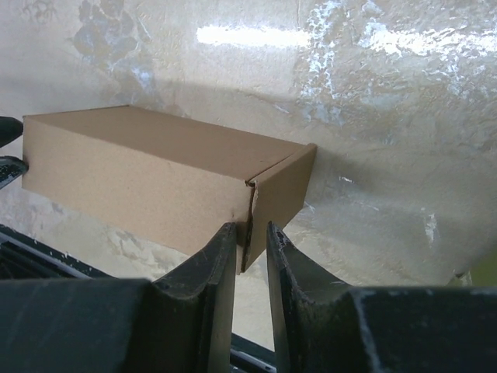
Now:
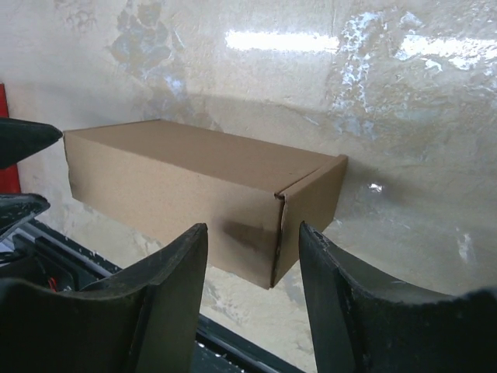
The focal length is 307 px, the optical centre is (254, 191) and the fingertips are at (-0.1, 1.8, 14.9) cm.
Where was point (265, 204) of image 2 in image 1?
[236, 191]
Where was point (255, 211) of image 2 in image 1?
[226, 199]
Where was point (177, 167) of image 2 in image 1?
[147, 154]
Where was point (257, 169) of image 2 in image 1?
[227, 156]
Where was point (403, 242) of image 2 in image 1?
[373, 223]
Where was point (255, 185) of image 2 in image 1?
[226, 172]
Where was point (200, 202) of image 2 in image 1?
[171, 190]
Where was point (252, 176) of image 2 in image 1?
[223, 163]
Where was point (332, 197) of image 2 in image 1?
[302, 184]
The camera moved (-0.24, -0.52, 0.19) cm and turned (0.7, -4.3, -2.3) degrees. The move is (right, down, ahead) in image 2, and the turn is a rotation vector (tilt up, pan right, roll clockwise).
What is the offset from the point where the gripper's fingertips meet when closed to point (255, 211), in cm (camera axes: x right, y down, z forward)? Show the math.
In image 1: (226, 199)
Lens distortion: small
Without the rotation = (226, 199) rotated by (-0.7, 4.3, 2.3) degrees = (249, 202)
Shift in y = 202 − 211 = -9 px, too small to triangulate
Depth ≈ 14.0 cm
Right of the camera = (x − centre x) × depth ÷ focal length = (255 − 254) × 14.0 ÷ 307 = 0.0 cm
Down from the camera = (y − centre y) × depth ÷ focal length = (211 − 191) × 14.0 ÷ 307 = 0.9 cm
From the fingertips = (right, down, depth) − fingertips = (0.0, 0.9, 14.0) − (-0.1, 1.8, 14.9) = (0.1, -0.9, -0.9) cm
If I closed now, would that point be between the fingertips? maybe
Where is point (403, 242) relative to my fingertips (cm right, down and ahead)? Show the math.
In image 1: (373, 223)
Lens distortion: small
Without the rotation = (373, 223) rotated by (-0.7, 4.3, 2.3) degrees = (399, 233)
Shift in y = 233 − 242 = -9 px, too small to triangulate
Depth ≈ 20.2 cm
Right of the camera = (x − centre x) × depth ÷ focal length = (403 − 254) × 20.2 ÷ 307 = 9.8 cm
Down from the camera = (y − centre y) × depth ÷ focal length = (242 − 191) × 20.2 ÷ 307 = 3.4 cm
From the fingertips = (right, down, depth) − fingertips = (9.8, 3.4, 20.2) − (-0.1, 1.8, 14.9) = (9.9, 1.6, 5.3) cm
If I closed now, would that point be between the fingertips? no
